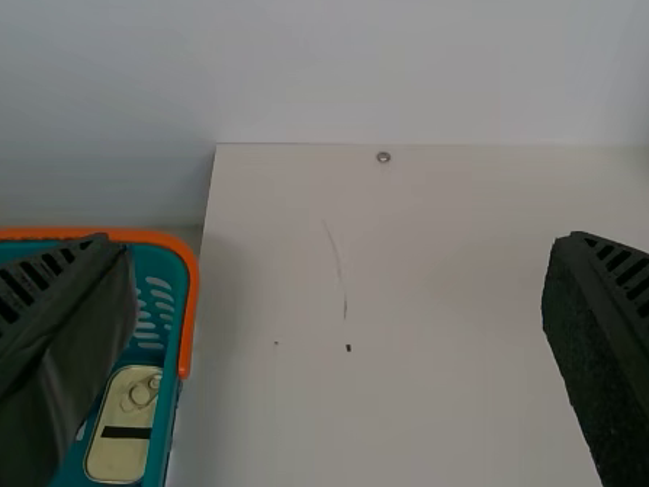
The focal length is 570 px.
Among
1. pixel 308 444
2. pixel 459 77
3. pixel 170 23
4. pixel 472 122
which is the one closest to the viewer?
pixel 308 444

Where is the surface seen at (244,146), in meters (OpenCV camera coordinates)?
(-0.081, -0.100, 0.586)

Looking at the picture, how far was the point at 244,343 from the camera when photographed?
468 millimetres

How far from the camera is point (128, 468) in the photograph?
1.653 ft

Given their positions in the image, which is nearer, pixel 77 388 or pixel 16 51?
pixel 77 388

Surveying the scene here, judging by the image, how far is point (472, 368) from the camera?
45.2 cm

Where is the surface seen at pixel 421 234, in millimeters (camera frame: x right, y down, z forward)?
(91, -8, 524)

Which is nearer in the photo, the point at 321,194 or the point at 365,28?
the point at 365,28

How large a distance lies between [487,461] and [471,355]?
3.19 inches

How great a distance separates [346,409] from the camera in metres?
0.437

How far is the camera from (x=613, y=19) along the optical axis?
0.457 metres

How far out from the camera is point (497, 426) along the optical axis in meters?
0.427

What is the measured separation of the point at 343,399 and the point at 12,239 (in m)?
0.290

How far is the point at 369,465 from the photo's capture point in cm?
41.5

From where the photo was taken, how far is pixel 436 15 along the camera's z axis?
1.504ft

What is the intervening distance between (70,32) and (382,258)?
1.066ft

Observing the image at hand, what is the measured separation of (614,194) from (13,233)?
551 mm

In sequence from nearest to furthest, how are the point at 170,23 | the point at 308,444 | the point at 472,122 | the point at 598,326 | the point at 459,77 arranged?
the point at 598,326 → the point at 308,444 → the point at 170,23 → the point at 459,77 → the point at 472,122

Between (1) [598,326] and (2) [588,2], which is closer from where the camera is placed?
(1) [598,326]

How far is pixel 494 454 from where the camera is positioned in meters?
0.416

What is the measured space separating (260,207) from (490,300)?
22.7cm

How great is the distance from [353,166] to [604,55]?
26.1 cm

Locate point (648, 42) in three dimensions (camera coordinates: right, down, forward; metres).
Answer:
(0.295, -0.182, 0.476)
